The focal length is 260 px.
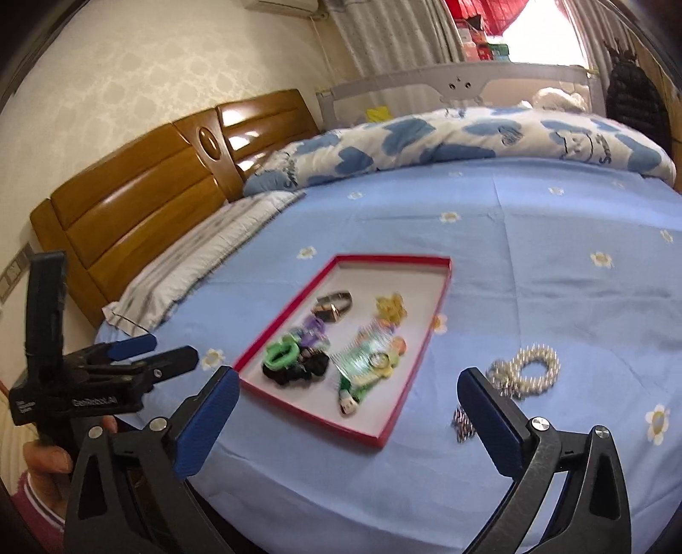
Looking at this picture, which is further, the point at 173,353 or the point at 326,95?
the point at 326,95

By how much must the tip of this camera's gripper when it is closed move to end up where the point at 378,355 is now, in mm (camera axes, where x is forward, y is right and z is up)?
(158, 34, -34)

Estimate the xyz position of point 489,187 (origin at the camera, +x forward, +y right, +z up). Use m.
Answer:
(0.591, 0.384, 0.282)

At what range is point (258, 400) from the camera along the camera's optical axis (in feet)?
0.952

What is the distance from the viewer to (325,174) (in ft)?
3.174

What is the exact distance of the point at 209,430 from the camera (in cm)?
7.7

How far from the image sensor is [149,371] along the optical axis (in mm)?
124

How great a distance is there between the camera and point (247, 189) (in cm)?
104.7

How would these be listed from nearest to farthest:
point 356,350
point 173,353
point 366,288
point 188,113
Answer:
point 173,353 → point 356,350 → point 366,288 → point 188,113

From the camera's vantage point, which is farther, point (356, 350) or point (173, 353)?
point (356, 350)

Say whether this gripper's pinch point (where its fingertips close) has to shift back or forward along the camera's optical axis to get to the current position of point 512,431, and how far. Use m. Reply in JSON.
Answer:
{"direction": "back", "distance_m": 0.067}

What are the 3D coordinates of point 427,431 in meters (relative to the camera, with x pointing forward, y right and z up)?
(0.212, 0.075, -0.129)

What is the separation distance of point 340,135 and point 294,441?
115.8 cm

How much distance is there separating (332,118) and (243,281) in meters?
1.618

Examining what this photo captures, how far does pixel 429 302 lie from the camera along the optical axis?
353 millimetres

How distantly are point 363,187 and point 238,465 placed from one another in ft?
2.737

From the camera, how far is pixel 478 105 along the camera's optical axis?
3.710ft

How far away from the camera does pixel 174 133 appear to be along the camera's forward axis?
83.1 cm

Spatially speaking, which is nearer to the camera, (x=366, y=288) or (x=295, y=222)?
(x=366, y=288)

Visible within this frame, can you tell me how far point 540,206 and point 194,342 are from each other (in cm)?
77.9

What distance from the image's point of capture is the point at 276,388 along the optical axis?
0.987 feet

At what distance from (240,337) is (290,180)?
2.647ft

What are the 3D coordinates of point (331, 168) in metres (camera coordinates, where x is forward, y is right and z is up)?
(0.948, -0.059, 0.488)

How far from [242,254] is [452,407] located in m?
0.658

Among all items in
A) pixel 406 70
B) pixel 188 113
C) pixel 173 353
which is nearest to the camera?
pixel 173 353

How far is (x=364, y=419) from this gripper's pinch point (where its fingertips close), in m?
0.144

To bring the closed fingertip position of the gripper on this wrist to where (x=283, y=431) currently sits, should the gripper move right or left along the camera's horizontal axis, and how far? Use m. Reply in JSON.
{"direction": "left", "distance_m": 0.069}
